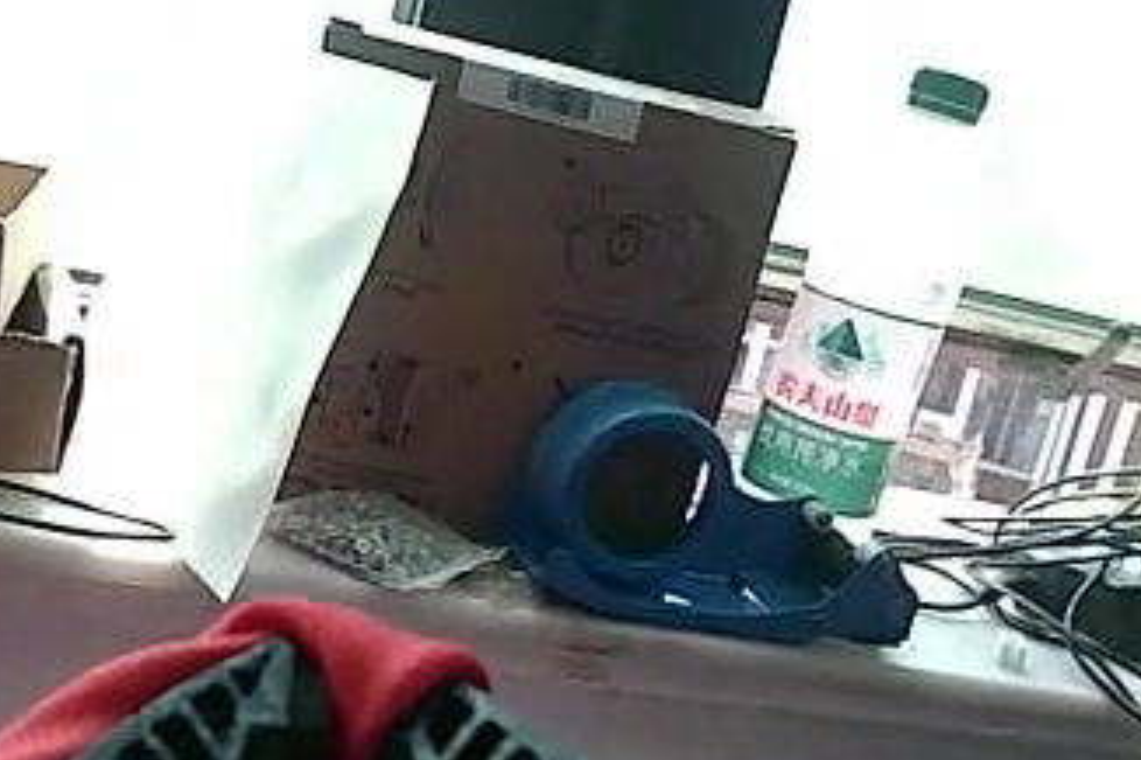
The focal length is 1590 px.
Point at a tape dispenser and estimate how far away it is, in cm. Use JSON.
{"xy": [750, 565], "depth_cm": 63.7}
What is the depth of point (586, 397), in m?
0.622
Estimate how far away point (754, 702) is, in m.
0.603
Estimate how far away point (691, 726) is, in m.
0.601
